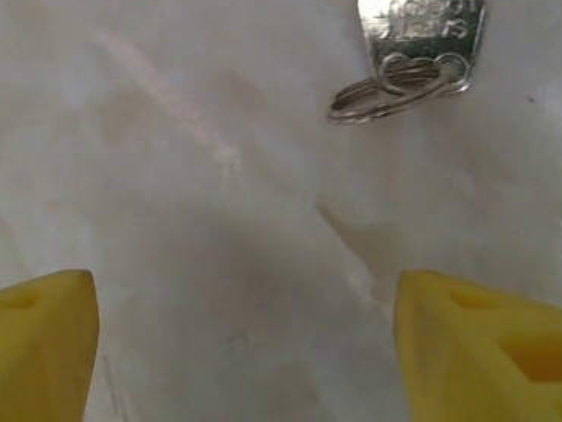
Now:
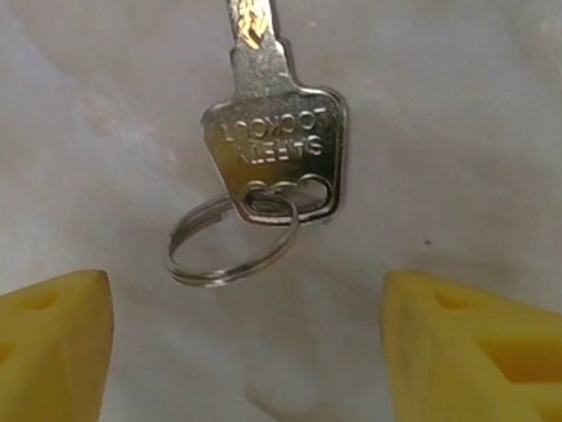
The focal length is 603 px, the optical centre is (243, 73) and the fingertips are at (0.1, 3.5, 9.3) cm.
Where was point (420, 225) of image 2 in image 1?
[530, 85]
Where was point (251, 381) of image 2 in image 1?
[324, 191]
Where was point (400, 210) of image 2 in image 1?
[517, 69]
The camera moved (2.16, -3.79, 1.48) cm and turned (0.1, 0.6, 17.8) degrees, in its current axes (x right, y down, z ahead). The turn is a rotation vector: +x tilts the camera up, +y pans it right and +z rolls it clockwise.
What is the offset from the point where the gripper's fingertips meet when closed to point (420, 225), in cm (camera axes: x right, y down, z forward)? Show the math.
Same point in image 1: (530, 85)
Lens distortion: small
Corrected for the turn = (530, 85) rotated by (-0.1, -0.6, -17.8) degrees = (513, -1)
Parallax in y = -1 - 225 = -226 px
Pixels from centre = -1 - 73 = -74 px
Depth = (focal length * move down - pixels from centre * move ahead) / parallax = (603 * (-3.79) - (-74) * 1.48) / (-226) = (-2285.37 - (-109.52)) / (-226) = -2175.85 / (-226) = 9.6 cm
Right of the camera = (x - centre x) * depth / focal length = (420 - 243) * 9.6 / 603 = 2.8 cm
Down from the camera = (y - centre y) * depth / focal length = (225 - 73) * 9.6 / 603 = 2.4 cm
From the fingertips = (right, down, depth) - fingertips = (2.8, 2.4, 9.6) - (0.1, 3.5, 9.3) = (2.7, -1.1, 0.3) cm
Between the fingers? maybe
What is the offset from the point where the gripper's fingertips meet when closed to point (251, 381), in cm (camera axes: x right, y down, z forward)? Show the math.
Same point in image 1: (324, 191)
Lens distortion: small
Corrected for the turn = (324, 191) rotated by (-0.1, -0.6, -17.8) degrees = (350, 162)
Parallax in y = 162 - 381 = -219 px
Pixels from centre = 162 - 73 = 89 px
Depth = (focal length * move down - pixels from centre * move ahead) / parallax = (603 * (-3.79) - 89 * 1.48) / (-219) = (-2285.37 - 131.72) / (-219) = -2417.09 / (-219) = 11.0 cm
Right of the camera = (x - centre x) * depth / focal length = (251 - 243) * 11.0 / 603 = 0.1 cm
Down from the camera = (y - centre y) * depth / focal length = (381 - 73) * 11.0 / 603 = 5.6 cm
From the fingertips = (right, down, depth) - fingertips = (0.1, 5.6, 11.0) - (0.1, 3.5, 9.3) = (0.0, 2.1, 1.7) cm
Between the fingers? no
